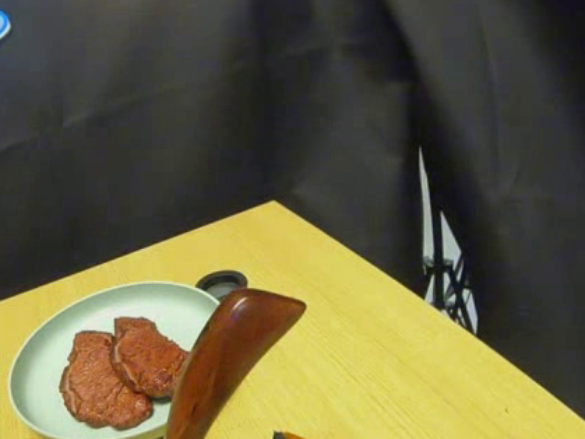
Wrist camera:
Where along the depth axis is the table at column 458, row 404, counting from the camera? Report lengths in mm. Number only. Answer: 287
Would you say point column 46, row 341 sits under 600 mm away from the camera? Answer: yes
Looking at this photo, is point column 418, row 422 or point column 226, row 28 farther from where the picture was taken? Answer: point column 226, row 28
Answer this for the image: point column 66, row 125 closer to the camera than point column 200, row 139? Answer: yes
Give the depth of point column 13, row 106 relative to the camera. Report lengths in mm. Number only. Answer: 507
Depth reading at point column 422, row 66? Report lengths in mm. Number only. Answer: 625
